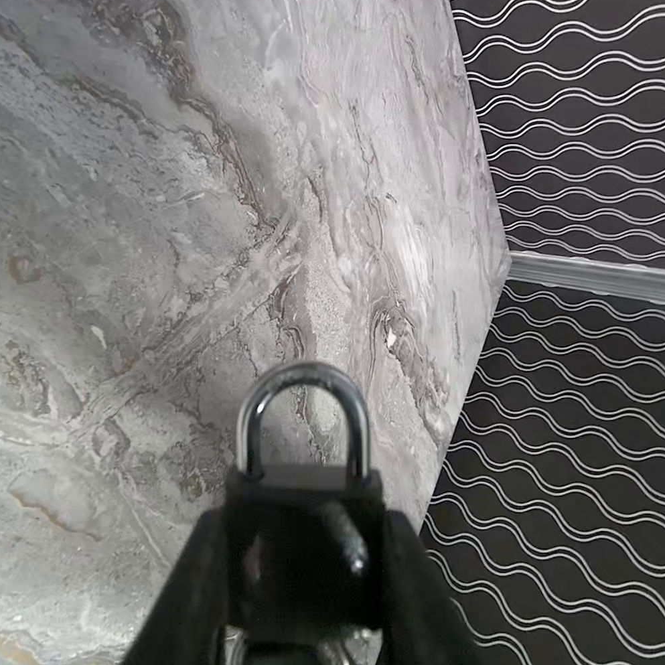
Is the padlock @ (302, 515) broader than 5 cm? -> no
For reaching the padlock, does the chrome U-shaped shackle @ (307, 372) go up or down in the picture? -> down
